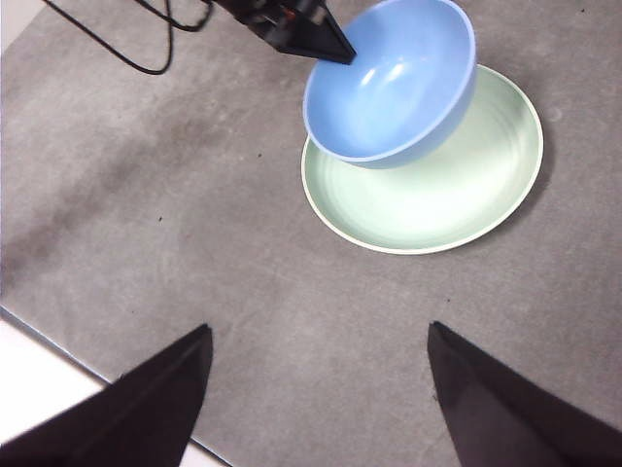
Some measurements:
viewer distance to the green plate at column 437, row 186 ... 0.379 meters.
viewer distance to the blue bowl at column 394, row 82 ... 0.387 meters.
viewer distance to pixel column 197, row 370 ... 0.109 meters.
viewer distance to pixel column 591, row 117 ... 0.368 meters.
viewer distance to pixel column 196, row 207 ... 0.448 meters.
